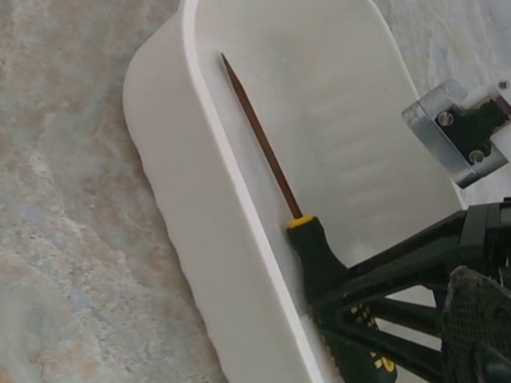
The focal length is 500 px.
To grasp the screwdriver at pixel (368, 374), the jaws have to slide right.
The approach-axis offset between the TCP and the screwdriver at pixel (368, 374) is 0.091m.
